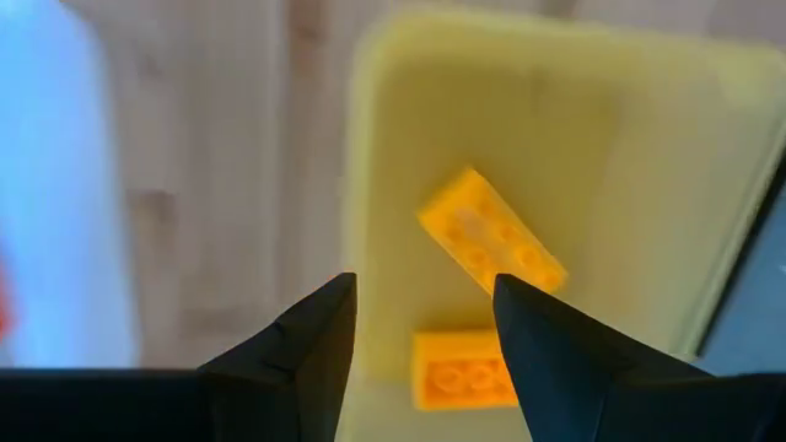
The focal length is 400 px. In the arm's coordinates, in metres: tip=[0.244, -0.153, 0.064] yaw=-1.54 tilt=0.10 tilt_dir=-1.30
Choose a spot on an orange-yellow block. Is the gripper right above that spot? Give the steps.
Orange-yellow block: pixel (470, 221)
Where the gripper would land: (401, 209)
Error right in the image: about 0.029 m
Error up in the image: about -0.002 m
Image right, in the arm's axes = (cos(yaw), sin(yaw)) = (cos(-1.54), sin(-1.54)) = (0.031, -1.000)
Image up, in the arm's axes = (-sin(yaw), cos(yaw)) = (1.000, 0.031)
Move = error right * image right + error up * image up = 0.029 * (0.031, -1.000) + (-0.002) * (1.000, 0.031) = (-0.001, -0.029) m
New position = tip + move = (0.244, -0.153) + (-0.001, -0.029) = (0.243, -0.182) m
Length of the move = sqrt((-0.001)^2 + (-0.029)^2) = 0.029 m
Lined up (within 0.02 m)? 0.029 >= 0.02, so no
